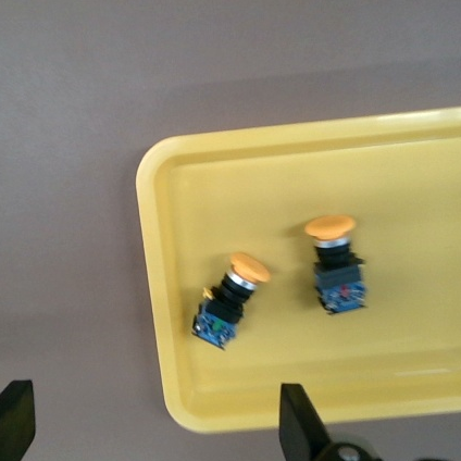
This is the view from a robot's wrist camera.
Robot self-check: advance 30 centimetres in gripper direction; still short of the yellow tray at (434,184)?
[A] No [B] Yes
A
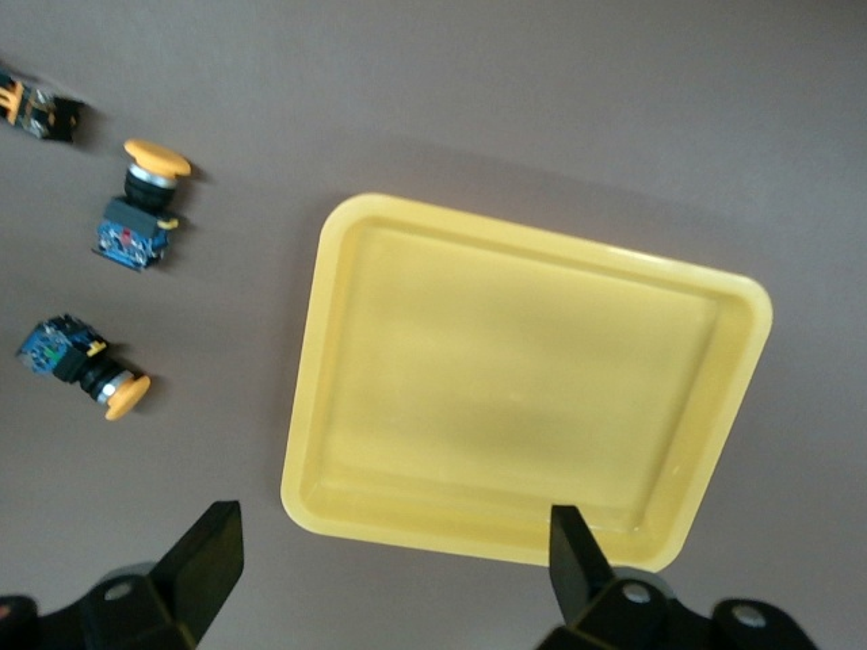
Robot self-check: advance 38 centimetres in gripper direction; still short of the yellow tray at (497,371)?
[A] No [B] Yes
A
